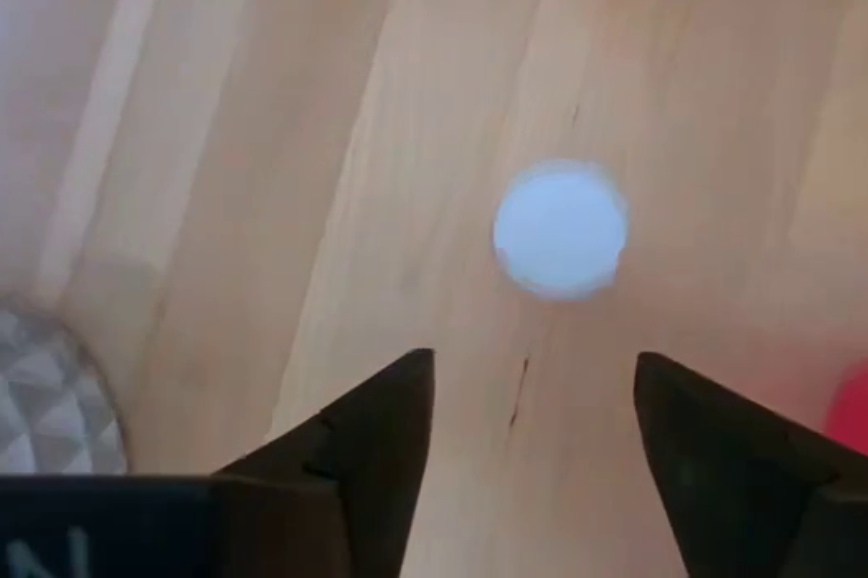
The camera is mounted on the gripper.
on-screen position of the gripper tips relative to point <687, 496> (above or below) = above
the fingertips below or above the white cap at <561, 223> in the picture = below
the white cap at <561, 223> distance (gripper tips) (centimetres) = 3
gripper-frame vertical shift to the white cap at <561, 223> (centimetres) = up 3
